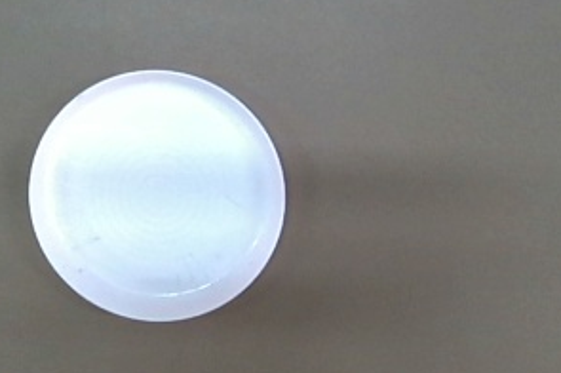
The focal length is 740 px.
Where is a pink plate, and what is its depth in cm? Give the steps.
Position in the image: (160, 221)
Edges: (27, 196), (286, 196)
Apparent size = 286 − 27 = 259 px
Actual size ≈ 18.8 cm
Distance = focal length × actual size ÷ apparent size = 740 × 18.8 ÷ 259 = 53.7 cm
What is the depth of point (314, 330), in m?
0.576
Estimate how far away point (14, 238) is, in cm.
56.1
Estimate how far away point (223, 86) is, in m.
0.535
